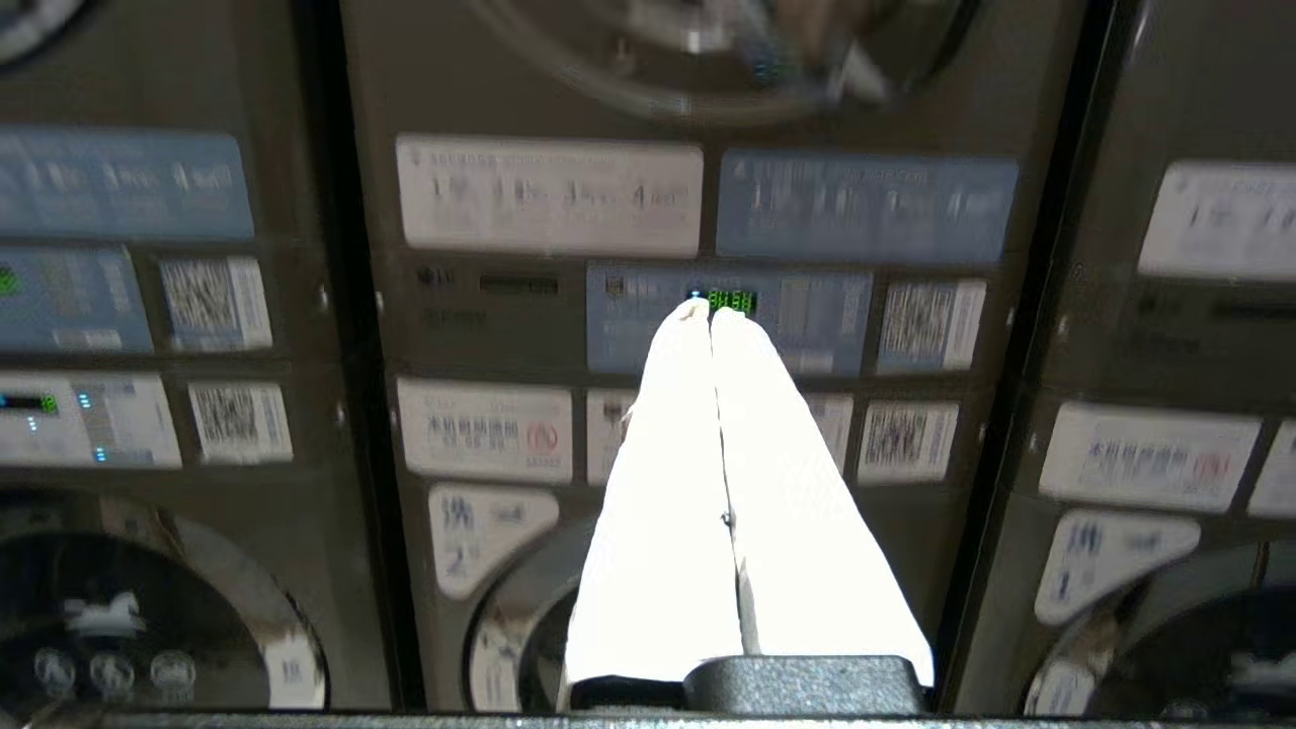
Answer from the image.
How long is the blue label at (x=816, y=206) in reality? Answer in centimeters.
Roughly 28.0 centimeters
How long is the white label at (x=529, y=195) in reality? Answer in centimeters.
Roughly 28.0 centimeters
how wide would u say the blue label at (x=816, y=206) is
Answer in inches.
Roughly 3.8 inches
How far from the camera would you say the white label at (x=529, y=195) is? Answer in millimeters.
Roughly 622 millimeters
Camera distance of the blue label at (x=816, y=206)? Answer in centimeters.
Roughly 62.5 centimeters
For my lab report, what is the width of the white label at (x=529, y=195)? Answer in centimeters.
Roughly 10.1 centimeters
